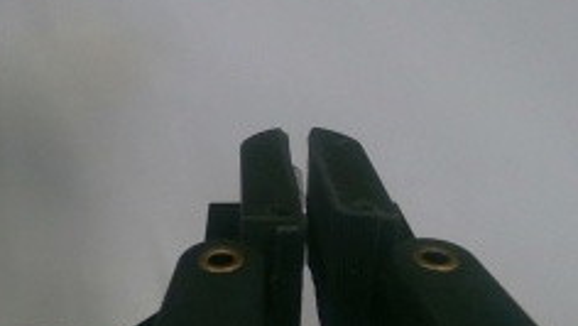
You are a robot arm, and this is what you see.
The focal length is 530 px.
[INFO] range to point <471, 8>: 356 millimetres.
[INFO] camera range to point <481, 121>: 289 millimetres.
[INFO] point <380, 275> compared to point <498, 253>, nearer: Point <380, 275>.
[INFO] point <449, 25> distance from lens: 342 millimetres.
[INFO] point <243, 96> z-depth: 279 millimetres.
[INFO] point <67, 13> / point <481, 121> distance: 244 millimetres.
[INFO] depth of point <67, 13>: 306 millimetres.
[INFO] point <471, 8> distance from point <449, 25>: 28 millimetres.
